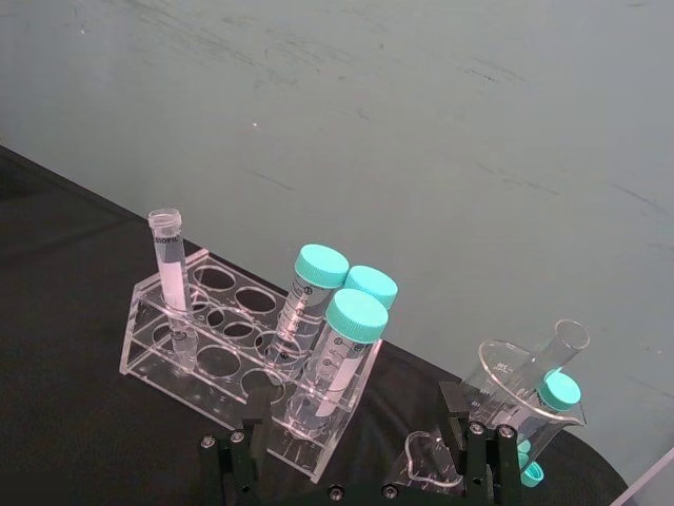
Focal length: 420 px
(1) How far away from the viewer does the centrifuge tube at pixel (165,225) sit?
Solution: Approximately 239 mm.
